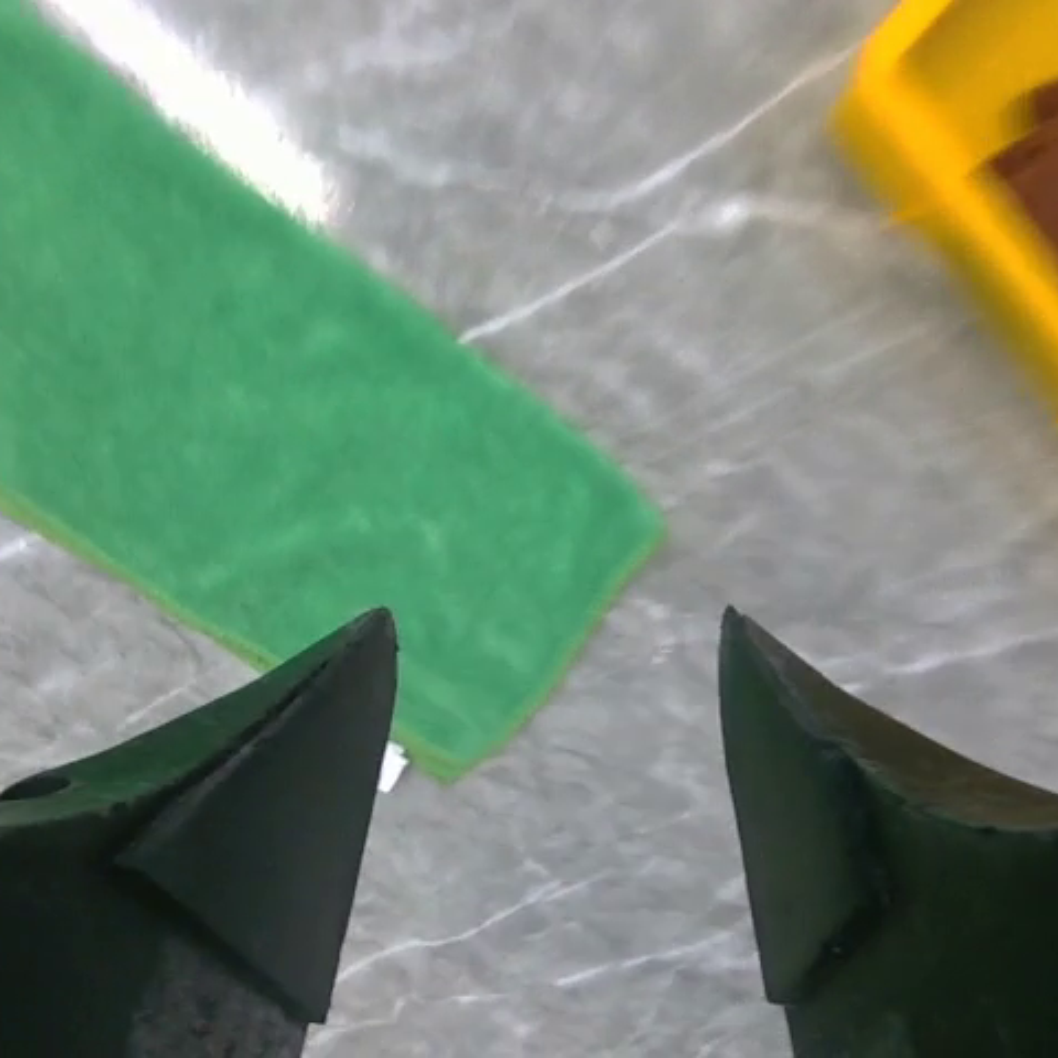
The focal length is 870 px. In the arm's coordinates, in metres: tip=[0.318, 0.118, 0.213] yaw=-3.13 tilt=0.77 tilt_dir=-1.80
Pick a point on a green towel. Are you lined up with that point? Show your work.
Green towel: pixel (109, 340)
Spot straight below the gripper: (461, 508)
Error right in the picture ~ -0.124 m
Error up in the picture ~ 0.062 m
Picture right, in the arm's axes = (cos(yaw), sin(yaw)) = (cos(-3.13), sin(-3.13)) = (-1.000, -0.012)
Picture up, in the arm's axes = (-sin(yaw), cos(yaw)) = (0.012, -1.000)
Move = error right * picture right + error up * picture up = -0.124 * (-1.000, -0.012) + 0.062 * (0.012, -1.000) = (0.125, -0.061) m
Goal = tip + move = (0.318, 0.118) + (0.125, -0.061) = (0.443, 0.057) m
Distance to move = sqrt(0.125**2 + (-0.061)**2) = 0.139 m
Lined up (within 0.02 m)? 0.139 >= 0.02, so no
